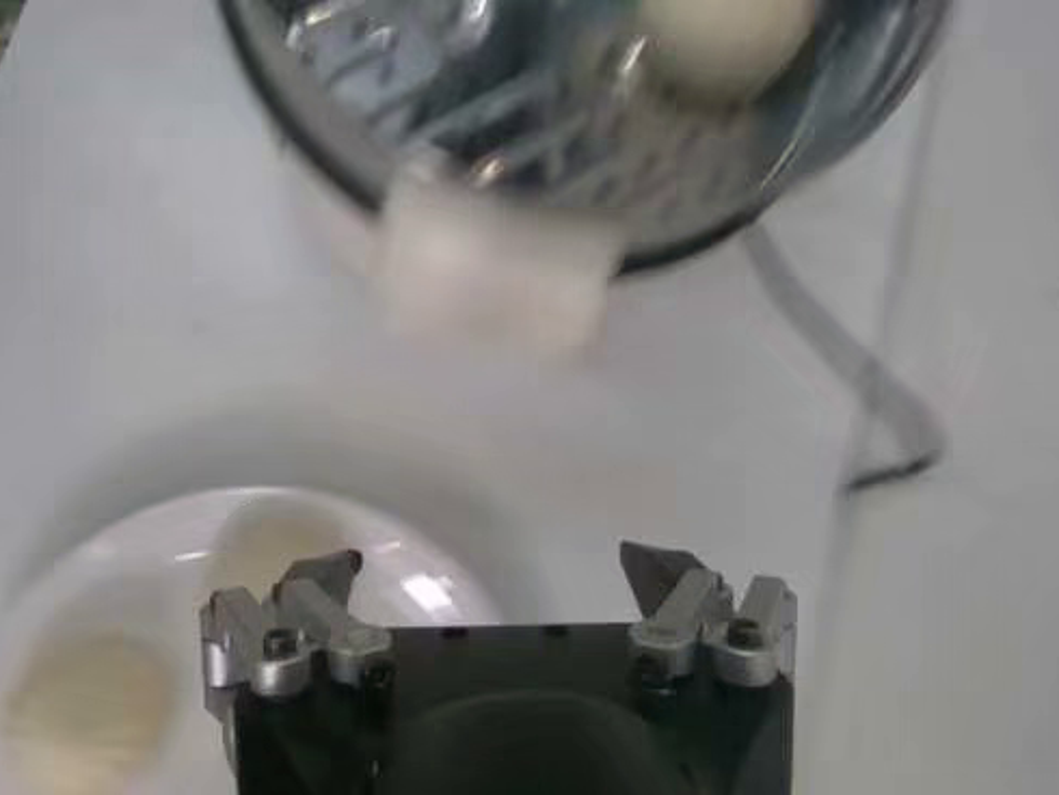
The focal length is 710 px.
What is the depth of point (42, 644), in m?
0.376
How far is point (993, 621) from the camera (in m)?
0.479
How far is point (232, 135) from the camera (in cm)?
43.8
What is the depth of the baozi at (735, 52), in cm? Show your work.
Actual size ≈ 5.9 cm
Opposite edges: (653, 52), (796, 52)
Apparent size = 796 - 653 = 143 px
Depth = focal length * actual size / apparent size = 710 * 5.9 / 143 = 29.3 cm
